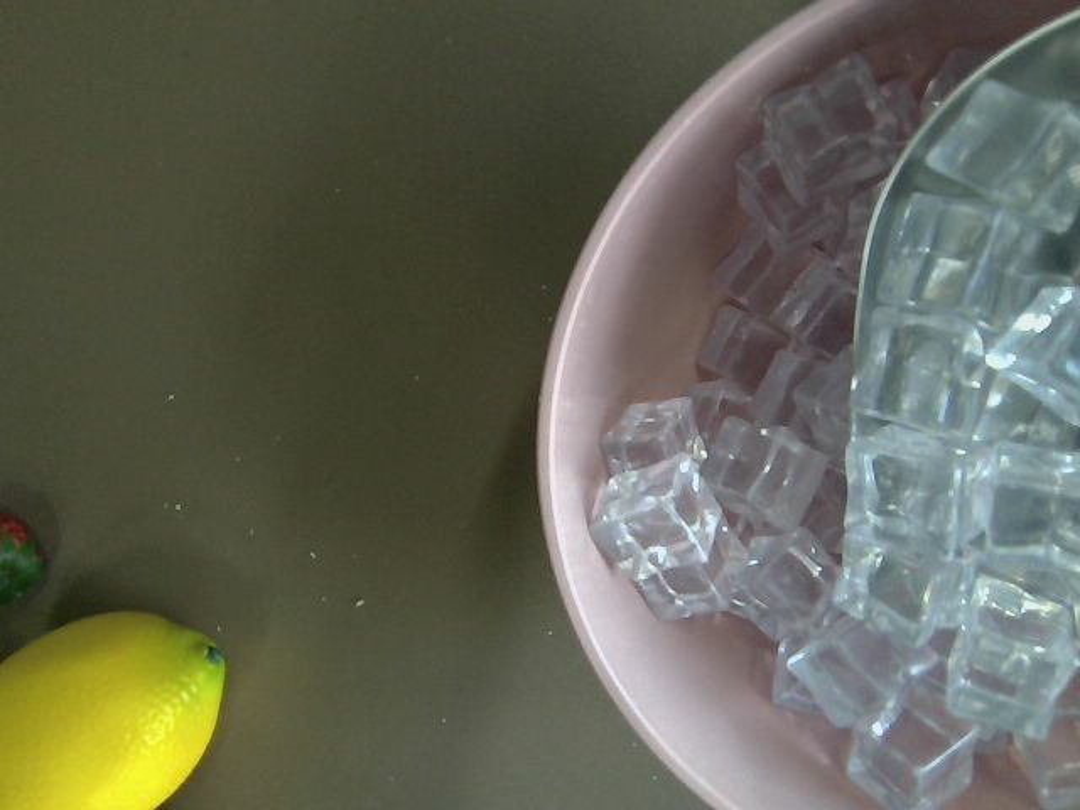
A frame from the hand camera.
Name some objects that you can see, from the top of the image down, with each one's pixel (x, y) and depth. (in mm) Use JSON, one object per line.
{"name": "clear plastic ice cube", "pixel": [834, 132], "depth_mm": 183}
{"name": "clear plastic ice cube", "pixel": [1018, 149], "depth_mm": 155}
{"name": "clear plastic ice cube", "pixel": [788, 225], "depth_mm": 199}
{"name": "clear plastic ice cube", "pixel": [972, 259], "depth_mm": 166}
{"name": "pink bowl", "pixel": [640, 299], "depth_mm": 211}
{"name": "clear plastic ice cube", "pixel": [819, 307], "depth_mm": 212}
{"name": "clear plastic ice cube", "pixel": [739, 346], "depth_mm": 229}
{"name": "clear plastic ice cube", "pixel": [1040, 351], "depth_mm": 160}
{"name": "clear plastic ice cube", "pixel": [923, 372], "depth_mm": 170}
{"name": "clear plastic ice cube", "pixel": [647, 432], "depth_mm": 208}
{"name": "clear plastic ice cube", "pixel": [893, 469], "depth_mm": 173}
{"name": "clear plastic ice cube", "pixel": [768, 476], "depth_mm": 203}
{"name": "red and green strawberry", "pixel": [22, 566], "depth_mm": 274}
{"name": "clear plastic ice cube", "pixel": [893, 577], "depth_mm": 179}
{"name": "clear plastic ice cube", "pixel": [785, 584], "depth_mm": 208}
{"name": "clear plastic ice cube", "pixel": [1011, 658], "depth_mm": 174}
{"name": "clear plastic ice cube", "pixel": [851, 670], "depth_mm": 192}
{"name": "yellow lemon", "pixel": [113, 711], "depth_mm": 237}
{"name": "clear plastic ice cube", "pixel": [913, 755], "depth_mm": 185}

